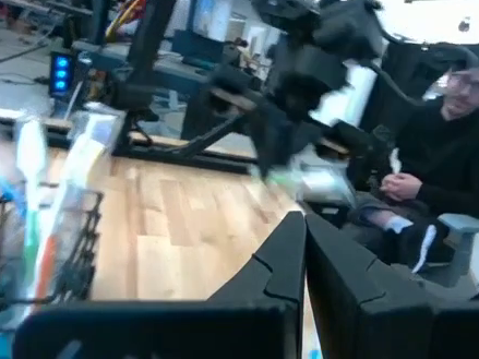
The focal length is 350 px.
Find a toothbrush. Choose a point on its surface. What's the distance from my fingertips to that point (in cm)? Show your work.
Where the fingertips would meet: pixel (304, 227), depth ≈ 11.0 cm
Toothbrush: pixel (32, 130), depth ≈ 26.9 cm
Forward = object depth − fingertip depth = 26.9 − 11.0 = 15.9 cm
Right of the fingertips ≈ -19.4 cm
Down from the fingertips ≈ -4.6 cm
Straight-line distance = √(forward² + right² + down²) = √(15.9² + (-19.4)² + (-4.6)²) = 25.5 cm
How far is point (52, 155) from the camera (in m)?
0.62
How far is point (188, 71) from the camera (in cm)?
122.8
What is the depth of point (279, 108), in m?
0.38
